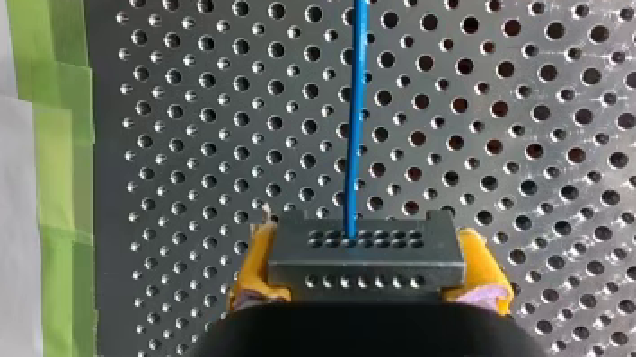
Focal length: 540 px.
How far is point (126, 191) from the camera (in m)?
0.334
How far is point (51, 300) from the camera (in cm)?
37.1
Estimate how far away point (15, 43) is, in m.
0.320
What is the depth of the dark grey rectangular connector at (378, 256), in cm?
11.2
